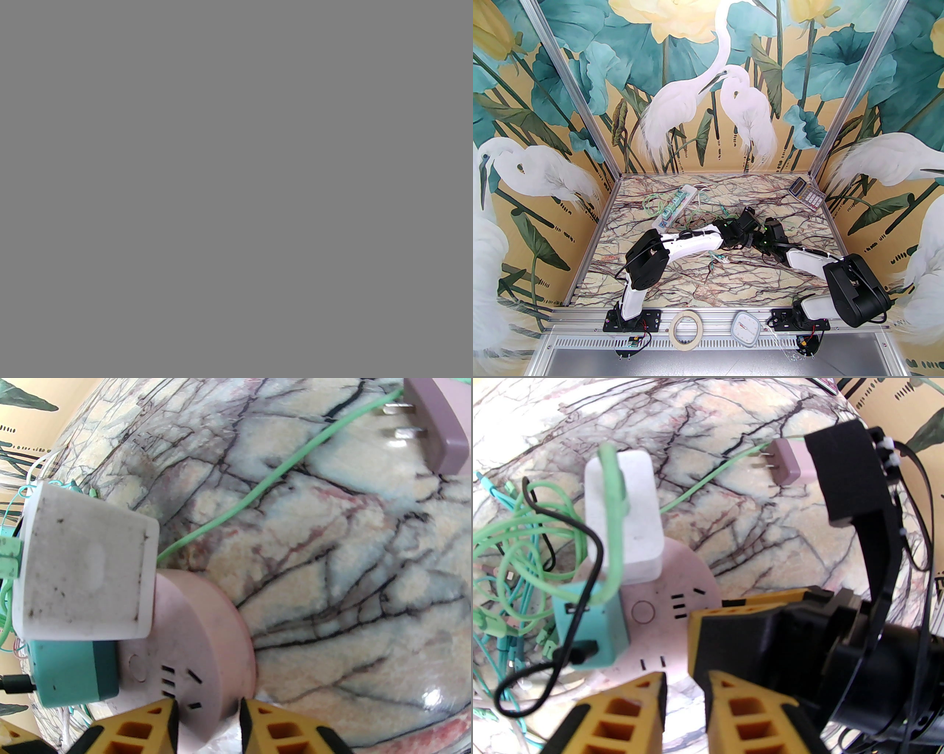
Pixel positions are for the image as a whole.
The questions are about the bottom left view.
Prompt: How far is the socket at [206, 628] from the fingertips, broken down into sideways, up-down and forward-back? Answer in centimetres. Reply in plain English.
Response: Move 0.4 cm left, 2.6 cm up and 1.0 cm forward.

